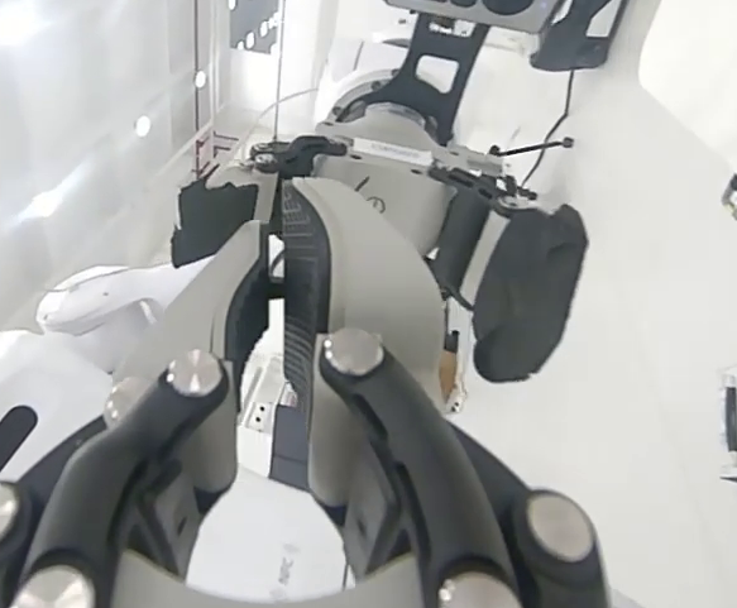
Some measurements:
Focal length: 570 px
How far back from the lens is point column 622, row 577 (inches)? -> Point column 622, row 577 appears at a camera distance of 79.6 inches.
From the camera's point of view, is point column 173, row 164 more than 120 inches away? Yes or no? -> Yes.
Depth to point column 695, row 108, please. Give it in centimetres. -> The estimated depth of point column 695, row 108 from the camera is 51.1 centimetres.
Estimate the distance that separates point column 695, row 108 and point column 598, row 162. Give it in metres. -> From point column 695, row 108 to point column 598, row 162 it is 2.431 metres.
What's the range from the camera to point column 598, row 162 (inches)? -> The distance from the camera to point column 598, row 162 is 108.7 inches.
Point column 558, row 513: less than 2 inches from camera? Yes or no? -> No.
